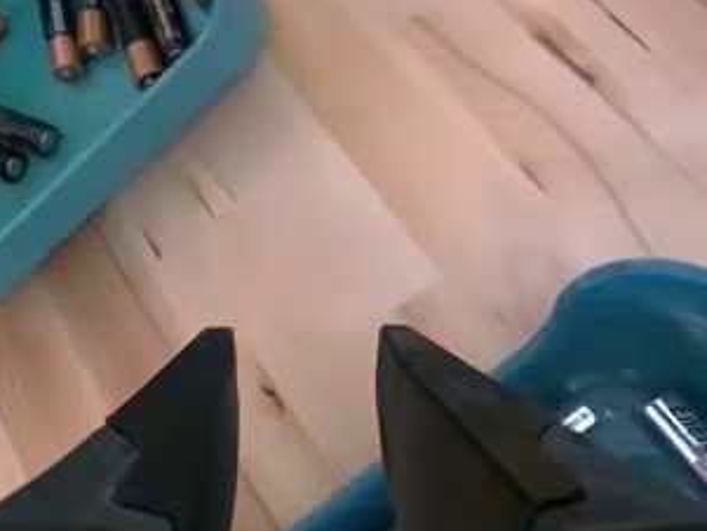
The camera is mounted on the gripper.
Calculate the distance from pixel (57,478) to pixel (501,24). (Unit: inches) My estimate is 10.1 in.
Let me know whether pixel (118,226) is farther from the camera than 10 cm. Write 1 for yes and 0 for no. 1
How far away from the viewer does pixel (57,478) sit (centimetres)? About 6.2 cm.
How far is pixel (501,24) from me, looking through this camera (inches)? It's about 11.1 in away.
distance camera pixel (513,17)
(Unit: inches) 11.1 in, roughly.
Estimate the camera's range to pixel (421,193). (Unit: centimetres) Approximately 27.7 cm.
